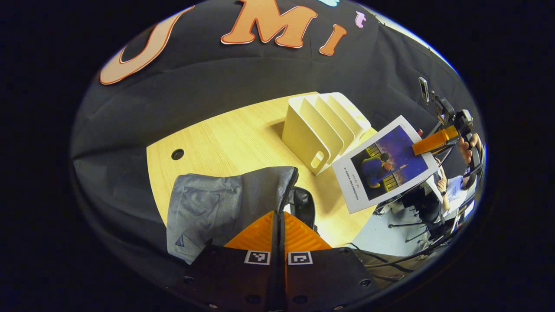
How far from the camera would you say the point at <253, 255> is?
6.2 centimetres
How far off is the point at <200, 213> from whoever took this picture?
31.7 centimetres
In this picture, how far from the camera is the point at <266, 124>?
62.4 centimetres
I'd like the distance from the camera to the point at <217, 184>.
37.9 centimetres
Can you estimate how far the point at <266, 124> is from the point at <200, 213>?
49.8 centimetres
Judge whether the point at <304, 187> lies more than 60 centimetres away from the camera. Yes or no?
no
